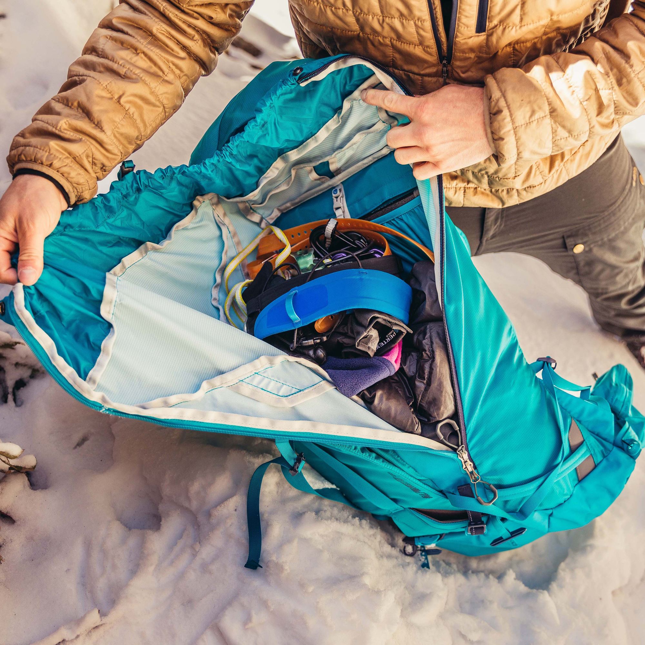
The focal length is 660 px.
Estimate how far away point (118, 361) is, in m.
0.593
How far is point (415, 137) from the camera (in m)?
0.593
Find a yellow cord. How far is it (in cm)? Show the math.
Location: (240, 286)
Endpoints: (224, 313), (276, 227)
Size in the image = sqrt((276 - 224)^2 + (313 - 227)^2) = 100 px
Real size ≈ 11.0 cm
Distance from the camera = focal length * real size / size in the image = 660 * 11.0 / 100 = 72.6 cm
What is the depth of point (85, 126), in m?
0.604
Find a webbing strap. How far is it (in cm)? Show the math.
Location: (523, 489)
Endpoints: (456, 507), (588, 454)
Size in the image = sqrt((588 - 456)^2 + (507 - 454)^2) = 142 px
Real size ≈ 13.6 cm
Distance from the camera = focal length * real size / size in the image = 660 * 13.6 / 142 = 63.2 cm
